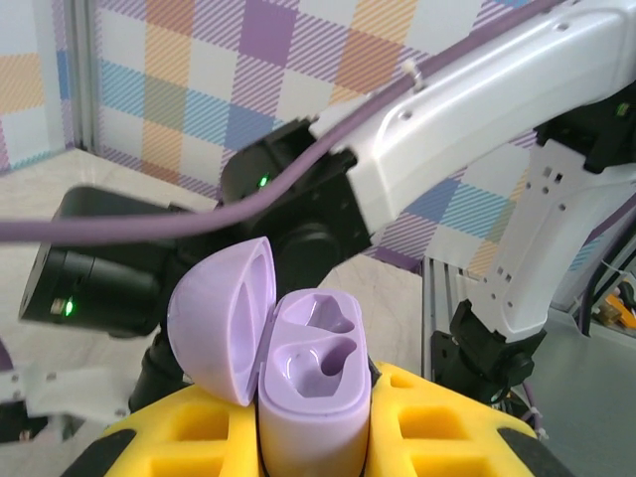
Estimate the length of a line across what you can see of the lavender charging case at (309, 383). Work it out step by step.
Physical size ≈ 4.4 cm
Opposite edges: (207, 258), (365, 451)
Apparent size = √((365 - 207)² + (451 - 258)²) = 249 px
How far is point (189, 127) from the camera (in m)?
0.762
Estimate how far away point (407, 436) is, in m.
0.067
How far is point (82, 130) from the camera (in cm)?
78.6
